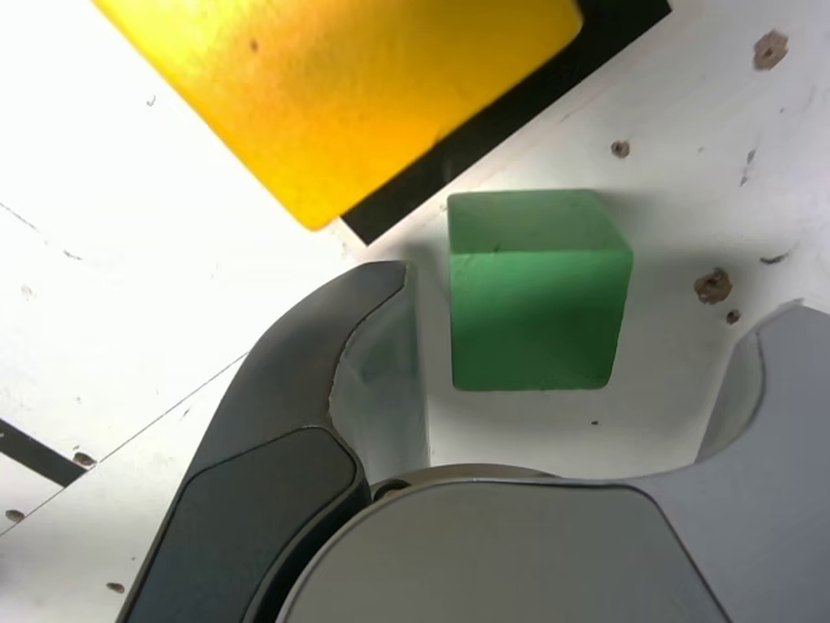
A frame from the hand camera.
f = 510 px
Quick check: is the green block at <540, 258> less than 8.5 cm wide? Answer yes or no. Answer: Yes.
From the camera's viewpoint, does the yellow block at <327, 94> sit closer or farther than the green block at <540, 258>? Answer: Closer.
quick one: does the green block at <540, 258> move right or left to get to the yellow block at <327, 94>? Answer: Left.
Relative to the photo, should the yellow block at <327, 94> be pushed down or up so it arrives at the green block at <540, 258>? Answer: Down.
